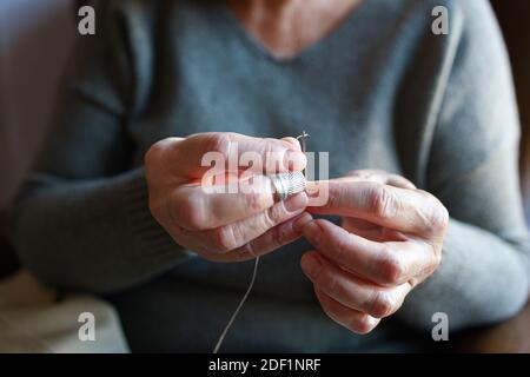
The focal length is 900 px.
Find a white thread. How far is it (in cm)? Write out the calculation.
Location: (251, 282)
Edge pixels: (216, 352), (307, 133)
Size in pixels = sqrt((307 - 216)^2 + (352 - 133)^2) = 237 px
Physical size: about 15.0 cm
Distance = focal length * physical size / size in pixels = 900 * 15.0 / 237 = 57.0 cm
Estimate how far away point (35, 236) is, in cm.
58.9
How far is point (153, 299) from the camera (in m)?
0.59
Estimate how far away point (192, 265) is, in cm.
57.8
